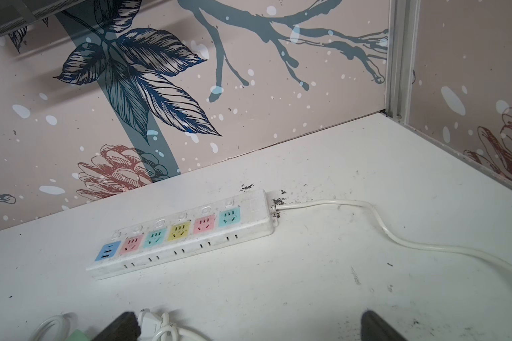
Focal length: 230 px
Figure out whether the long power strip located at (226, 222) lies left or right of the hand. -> left
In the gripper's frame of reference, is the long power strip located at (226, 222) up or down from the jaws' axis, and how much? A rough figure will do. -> 0.10 metres down
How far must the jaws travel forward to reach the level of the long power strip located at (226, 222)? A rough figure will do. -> approx. 0.22 metres
